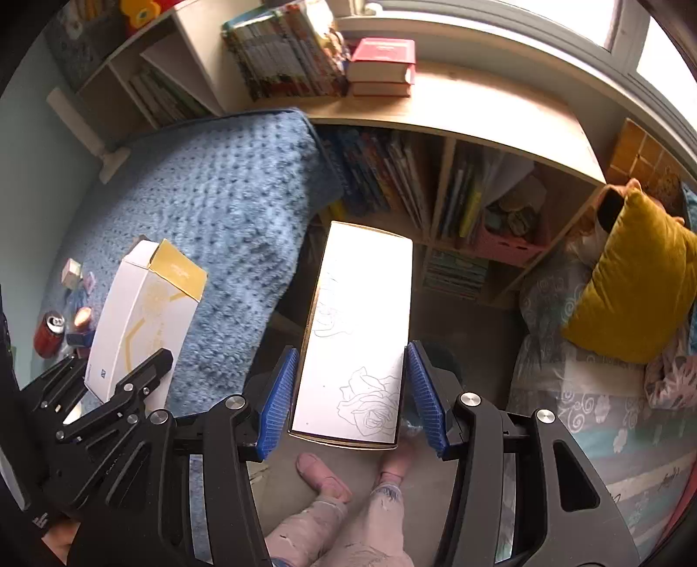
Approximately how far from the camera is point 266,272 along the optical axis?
0.39 meters

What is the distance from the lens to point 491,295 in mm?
923

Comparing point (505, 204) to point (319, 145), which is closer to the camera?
point (319, 145)

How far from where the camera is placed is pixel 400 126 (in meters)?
0.36

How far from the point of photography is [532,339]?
68.9cm

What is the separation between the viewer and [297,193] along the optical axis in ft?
1.39

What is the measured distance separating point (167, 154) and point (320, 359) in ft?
1.77

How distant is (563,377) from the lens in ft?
1.51

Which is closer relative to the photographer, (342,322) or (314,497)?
(342,322)

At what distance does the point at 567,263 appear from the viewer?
0.55 metres

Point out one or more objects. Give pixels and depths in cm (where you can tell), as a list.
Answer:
- patterned bed (610, 427)
- rose drawing (372, 407): 10.6 cm
- bookshelf (435, 191)

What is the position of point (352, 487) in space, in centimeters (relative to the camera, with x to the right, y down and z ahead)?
(0.1, 76.1, 78.7)

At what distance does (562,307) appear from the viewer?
0.54 metres

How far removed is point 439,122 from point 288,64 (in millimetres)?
286

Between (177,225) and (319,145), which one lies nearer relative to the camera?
(177,225)

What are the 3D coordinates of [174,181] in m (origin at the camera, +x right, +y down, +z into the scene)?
(-0.301, -0.174, 0.354)

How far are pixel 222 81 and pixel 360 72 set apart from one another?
0.25 metres

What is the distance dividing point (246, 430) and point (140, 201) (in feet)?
1.64
